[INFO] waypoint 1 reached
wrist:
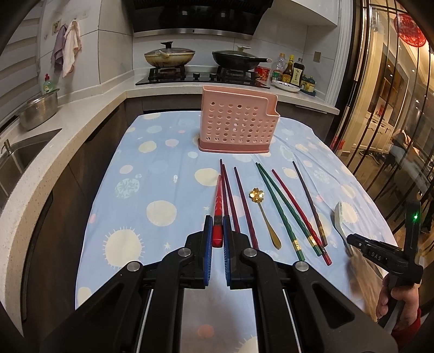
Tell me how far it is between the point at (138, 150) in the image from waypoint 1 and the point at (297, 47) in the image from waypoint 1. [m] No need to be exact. ~1.56 meters
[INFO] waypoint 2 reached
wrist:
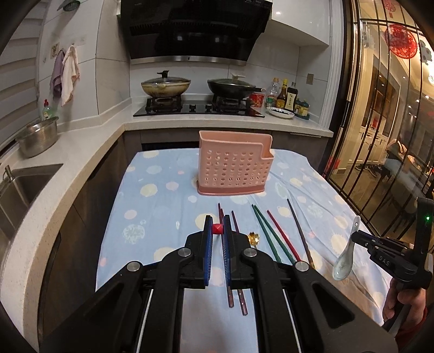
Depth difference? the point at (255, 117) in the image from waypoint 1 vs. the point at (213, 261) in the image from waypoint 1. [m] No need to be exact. ~0.14 meters
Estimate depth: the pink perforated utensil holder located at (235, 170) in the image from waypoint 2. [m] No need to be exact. ~0.39 meters
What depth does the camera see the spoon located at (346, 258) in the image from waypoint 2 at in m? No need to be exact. ~0.18 meters
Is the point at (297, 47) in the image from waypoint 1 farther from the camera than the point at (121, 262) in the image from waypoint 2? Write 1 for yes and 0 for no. 1
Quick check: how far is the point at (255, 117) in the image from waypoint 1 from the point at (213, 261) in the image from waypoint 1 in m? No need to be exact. ~0.30 meters
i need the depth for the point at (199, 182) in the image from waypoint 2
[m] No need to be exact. ~0.41 meters
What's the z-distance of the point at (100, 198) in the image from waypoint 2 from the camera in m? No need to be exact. ~0.48 meters
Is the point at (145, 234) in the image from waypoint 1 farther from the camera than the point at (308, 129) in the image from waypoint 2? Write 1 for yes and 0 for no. 0
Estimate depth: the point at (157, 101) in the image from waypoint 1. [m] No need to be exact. ~0.72 meters
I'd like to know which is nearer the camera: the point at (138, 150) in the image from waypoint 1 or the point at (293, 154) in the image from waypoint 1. The point at (138, 150) in the image from waypoint 1
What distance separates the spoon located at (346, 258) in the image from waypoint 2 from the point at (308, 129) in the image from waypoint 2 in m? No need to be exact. ~0.93 meters
